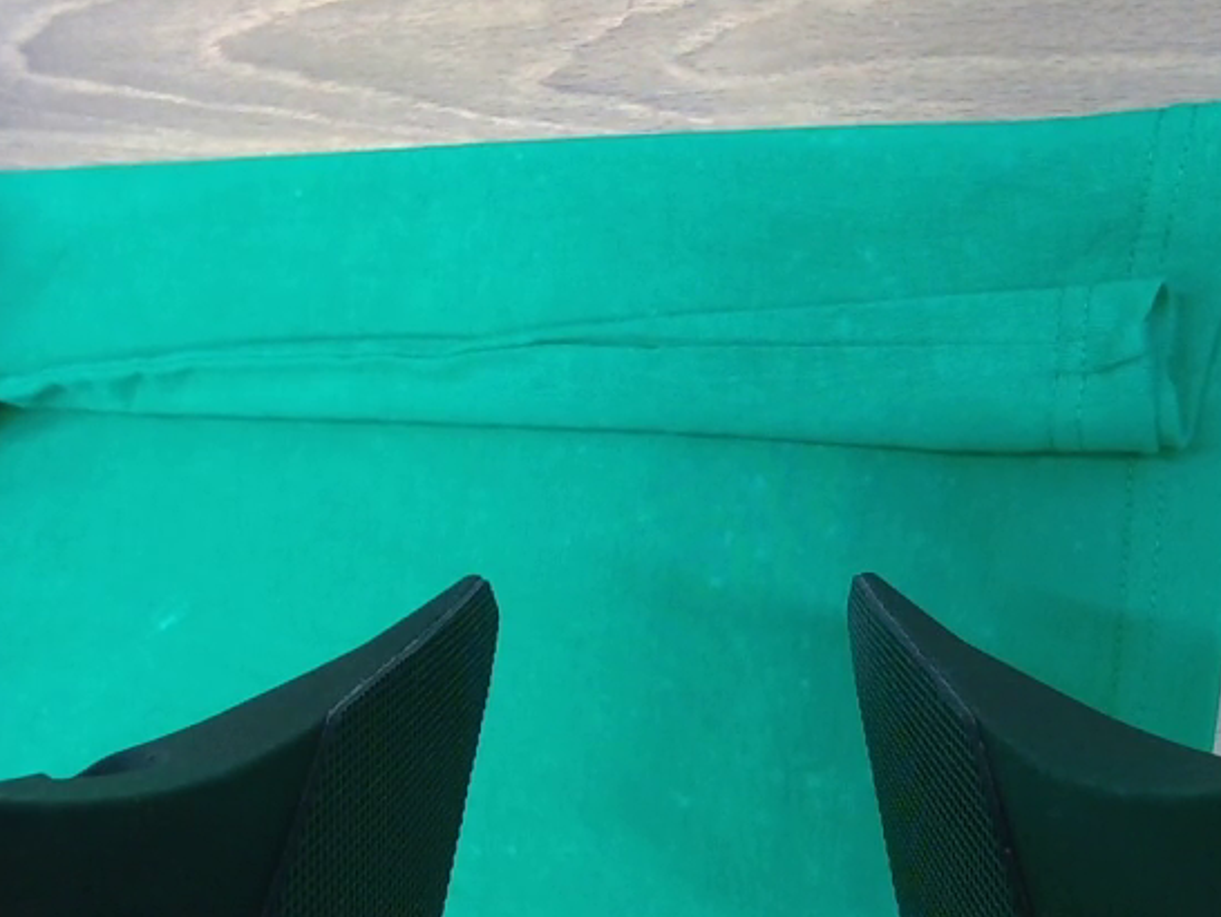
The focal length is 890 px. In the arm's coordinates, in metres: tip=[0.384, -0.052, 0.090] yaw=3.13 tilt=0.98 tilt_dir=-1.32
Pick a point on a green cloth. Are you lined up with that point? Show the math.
Green cloth: pixel (663, 383)
Spot straight below the gripper: (785, 573)
Offset right in the picture ≈ -0.031 m
Offset up in the picture ≈ 0.048 m
Picture right, in the arm's axes = (cos(yaw), sin(yaw)) = (cos(3.13), sin(3.13)) = (-1.000, 0.012)
Picture up, in the arm's axes = (-sin(yaw), cos(yaw)) = (-0.012, -1.000)
Move = offset right × picture right + offset up × picture up = -0.031 × (-1.000, 0.012) + 0.048 × (-0.012, -1.000) = (0.030, -0.048) m
Target = tip + move = (0.384, -0.052) + (0.030, -0.048) = (0.414, -0.100) m
Distance to move = √(0.030² + (-0.048)²) = 0.057 m
Lined up (within 0.02 m)? 0.057 ≥ 0.02, so no
